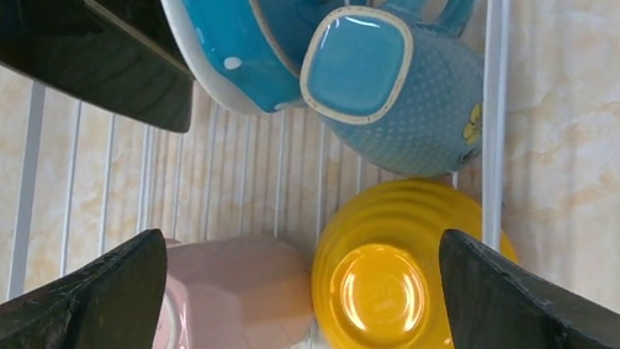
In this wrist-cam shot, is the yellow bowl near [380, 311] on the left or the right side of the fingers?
Right

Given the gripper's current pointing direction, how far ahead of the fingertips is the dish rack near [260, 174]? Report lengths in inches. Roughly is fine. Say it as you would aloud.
Seven inches

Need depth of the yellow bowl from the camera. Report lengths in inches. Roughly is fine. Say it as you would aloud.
Eleven inches

